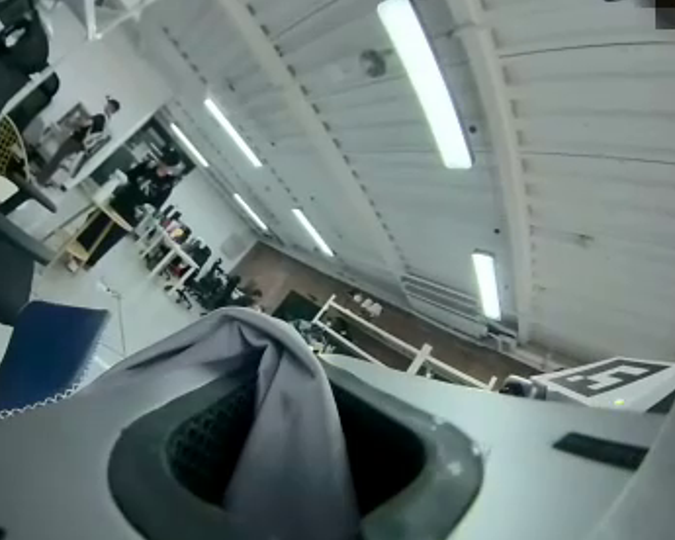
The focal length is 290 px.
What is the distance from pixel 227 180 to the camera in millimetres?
4404

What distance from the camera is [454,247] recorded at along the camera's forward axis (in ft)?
11.545

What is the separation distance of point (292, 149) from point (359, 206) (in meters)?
1.225

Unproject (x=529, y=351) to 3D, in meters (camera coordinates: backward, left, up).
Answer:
(-3.858, -2.607, -1.169)

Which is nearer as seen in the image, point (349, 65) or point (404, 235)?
point (349, 65)

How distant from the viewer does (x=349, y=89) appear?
237.9 cm

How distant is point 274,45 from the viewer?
7.669ft

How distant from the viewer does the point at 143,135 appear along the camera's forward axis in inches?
167.52

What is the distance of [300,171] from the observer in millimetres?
4234

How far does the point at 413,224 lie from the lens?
3.685 metres

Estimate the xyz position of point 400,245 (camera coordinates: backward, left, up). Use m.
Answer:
(-4.385, -0.923, 0.345)

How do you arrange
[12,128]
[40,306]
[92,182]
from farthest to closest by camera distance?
1. [92,182]
2. [12,128]
3. [40,306]

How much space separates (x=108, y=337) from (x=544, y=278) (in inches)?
157.50

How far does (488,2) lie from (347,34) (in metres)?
1.104

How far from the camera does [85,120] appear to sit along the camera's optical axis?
3.156 meters

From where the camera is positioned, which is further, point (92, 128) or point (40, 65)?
point (92, 128)

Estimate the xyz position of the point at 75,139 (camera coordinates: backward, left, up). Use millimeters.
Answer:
(-2915, 3715, 1726)

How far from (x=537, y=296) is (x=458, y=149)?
7.513ft

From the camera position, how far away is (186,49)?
3097 mm

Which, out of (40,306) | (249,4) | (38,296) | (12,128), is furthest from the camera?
(249,4)

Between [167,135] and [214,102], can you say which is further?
[167,135]

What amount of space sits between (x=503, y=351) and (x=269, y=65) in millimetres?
4676

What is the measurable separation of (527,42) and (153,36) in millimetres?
4751
